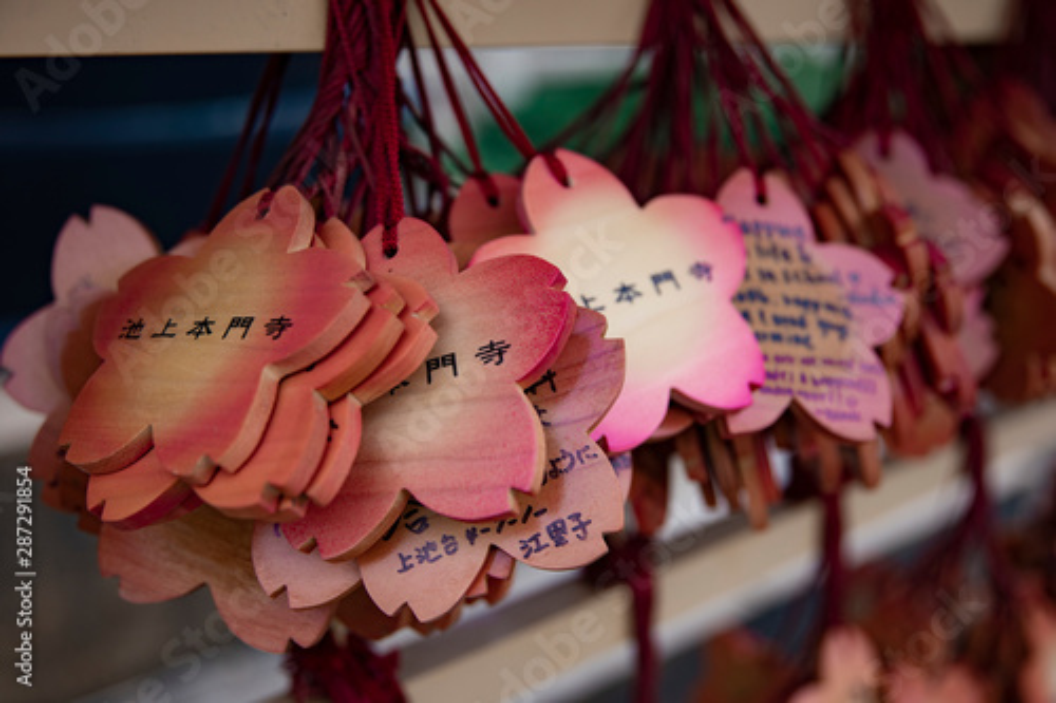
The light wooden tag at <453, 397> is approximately 8 cm in width.
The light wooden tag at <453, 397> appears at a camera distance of 34 cm.
